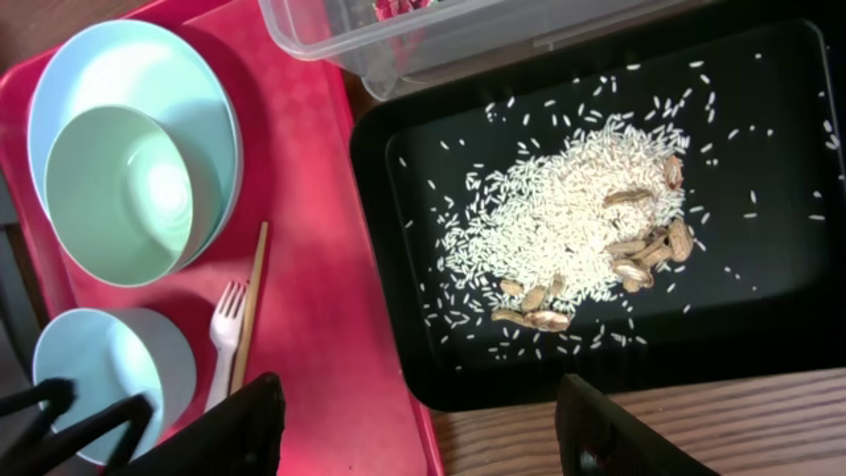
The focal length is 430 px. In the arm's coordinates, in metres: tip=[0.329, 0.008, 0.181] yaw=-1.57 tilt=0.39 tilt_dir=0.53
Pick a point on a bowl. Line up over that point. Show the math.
Bowl: pixel (119, 349)
Spot straight below the gripper: (479, 263)
Offset right in the picture: about -0.293 m
Offset up in the picture: about -0.084 m
Picture right, in the arm's axes = (cos(yaw), sin(yaw)) = (cos(-1.57), sin(-1.57)) = (0.001, -1.000)
Picture up, in the arm's axes = (-sin(yaw), cos(yaw)) = (1.000, 0.001)
Move = offset right * picture right + offset up * picture up = -0.293 * (0.001, -1.000) + (-0.084) * (1.000, 0.001) = (-0.084, 0.293) m
Target = tip + move = (0.329, 0.008) + (-0.084, 0.293) = (0.245, 0.301) m
Length of the move = sqrt((-0.084)^2 + 0.293^2) = 0.305 m
Lined up before moving (within 0.02 m)? 0.305 >= 0.02, so no
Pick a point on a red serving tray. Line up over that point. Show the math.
Red serving tray: pixel (360, 431)
Spot straight below the gripper: (479, 263)
Offset right in the picture: about -0.084 m
Offset up in the picture: about -0.129 m
Picture right, in the arm's axes = (cos(yaw), sin(yaw)) = (cos(-1.57), sin(-1.57)) = (0.001, -1.000)
Picture up, in the arm's axes = (-sin(yaw), cos(yaw)) = (1.000, 0.001)
Move = offset right * picture right + offset up * picture up = -0.084 * (0.001, -1.000) + (-0.129) * (1.000, 0.001) = (-0.129, 0.084) m
Target = tip + move = (0.329, 0.008) + (-0.129, 0.084) = (0.200, 0.092) m
Length of the move = sqrt((-0.129)^2 + 0.084^2) = 0.154 m
Lined up before moving (within 0.02 m)? 0.154 >= 0.02, so no
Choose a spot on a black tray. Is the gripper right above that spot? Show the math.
Black tray: pixel (762, 325)
Spot straight below the gripper: (479, 263)
Offset right in the picture: about 0.164 m
Offset up in the picture: about -0.030 m
Picture right, in the arm's axes = (cos(yaw), sin(yaw)) = (cos(-1.57), sin(-1.57)) = (0.001, -1.000)
Picture up, in the arm's axes = (-sin(yaw), cos(yaw)) = (1.000, 0.001)
Move = offset right * picture right + offset up * picture up = 0.164 * (0.001, -1.000) + (-0.030) * (1.000, 0.001) = (-0.030, -0.164) m
Target = tip + move = (0.329, 0.008) + (-0.030, -0.164) = (0.299, -0.156) m
Length of the move = sqrt((-0.030)^2 + (-0.164)^2) = 0.167 m
Lined up (within 0.02 m)? 0.167 >= 0.02, so no
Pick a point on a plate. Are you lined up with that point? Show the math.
Plate: pixel (124, 65)
Spot straight below the gripper: (479, 263)
Offset right in the picture: about -0.260 m
Offset up in the picture: about 0.137 m
Picture right, in the arm's axes = (cos(yaw), sin(yaw)) = (cos(-1.57), sin(-1.57)) = (0.001, -1.000)
Picture up, in the arm's axes = (-sin(yaw), cos(yaw)) = (1.000, 0.001)
Move = offset right * picture right + offset up * picture up = -0.260 * (0.001, -1.000) + 0.137 * (1.000, 0.001) = (0.137, 0.260) m
Target = tip + move = (0.329, 0.008) + (0.137, 0.260) = (0.466, 0.268) m
Length of the move = sqrt(0.137^2 + 0.260^2) = 0.294 m
Lined up (within 0.02 m)? 0.294 >= 0.02, so no
